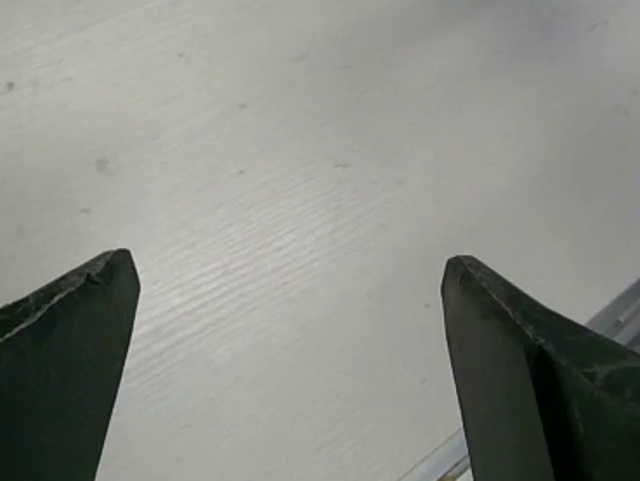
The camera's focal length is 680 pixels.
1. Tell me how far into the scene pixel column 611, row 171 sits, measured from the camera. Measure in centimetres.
41.4
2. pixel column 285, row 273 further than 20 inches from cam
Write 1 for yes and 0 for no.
0
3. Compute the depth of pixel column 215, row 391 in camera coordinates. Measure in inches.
11.8
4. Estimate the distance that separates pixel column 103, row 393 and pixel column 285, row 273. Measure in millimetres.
183
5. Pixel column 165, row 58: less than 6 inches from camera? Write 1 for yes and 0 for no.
0
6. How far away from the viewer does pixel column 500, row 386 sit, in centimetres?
10.6
